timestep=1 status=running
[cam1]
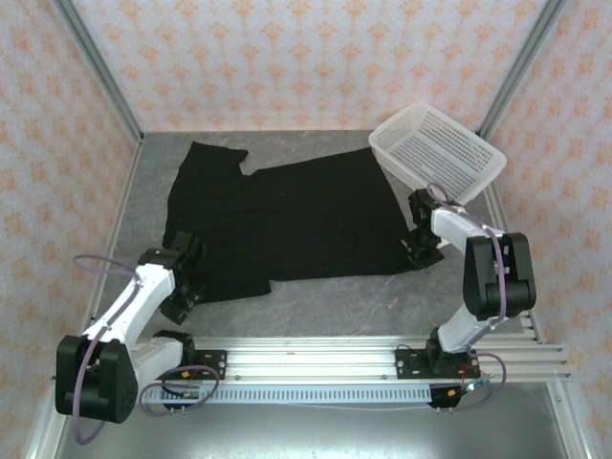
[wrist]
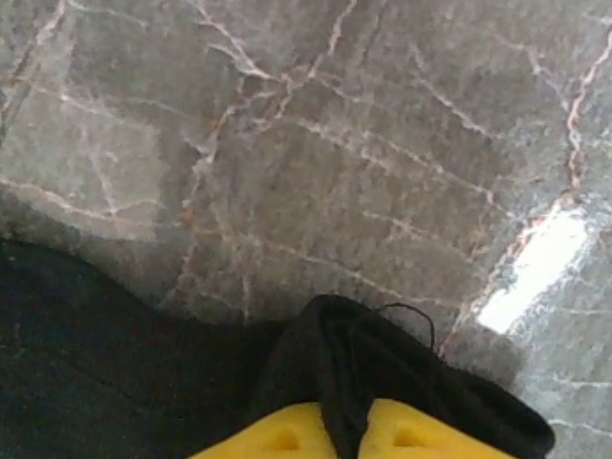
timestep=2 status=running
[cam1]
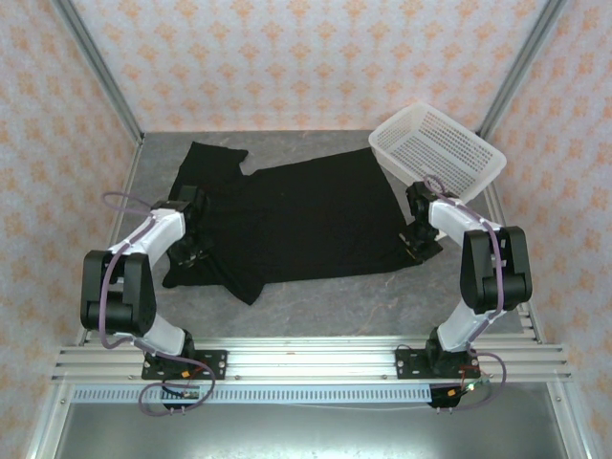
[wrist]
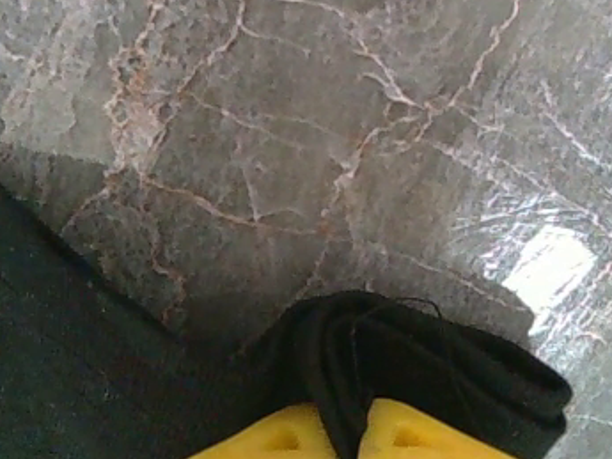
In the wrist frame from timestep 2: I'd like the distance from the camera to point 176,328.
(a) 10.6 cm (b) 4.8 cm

(a) 10.6 cm

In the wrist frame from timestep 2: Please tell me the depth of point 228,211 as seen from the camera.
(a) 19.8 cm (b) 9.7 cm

(b) 9.7 cm

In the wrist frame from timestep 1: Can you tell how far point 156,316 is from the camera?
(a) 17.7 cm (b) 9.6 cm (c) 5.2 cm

(b) 9.6 cm

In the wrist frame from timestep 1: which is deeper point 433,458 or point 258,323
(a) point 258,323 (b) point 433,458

(a) point 258,323

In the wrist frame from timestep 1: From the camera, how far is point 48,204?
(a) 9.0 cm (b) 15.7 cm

(a) 9.0 cm

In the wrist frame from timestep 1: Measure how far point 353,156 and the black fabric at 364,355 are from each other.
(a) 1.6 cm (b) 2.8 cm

(b) 2.8 cm

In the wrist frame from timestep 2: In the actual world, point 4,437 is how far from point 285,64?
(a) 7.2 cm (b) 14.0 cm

(a) 7.2 cm

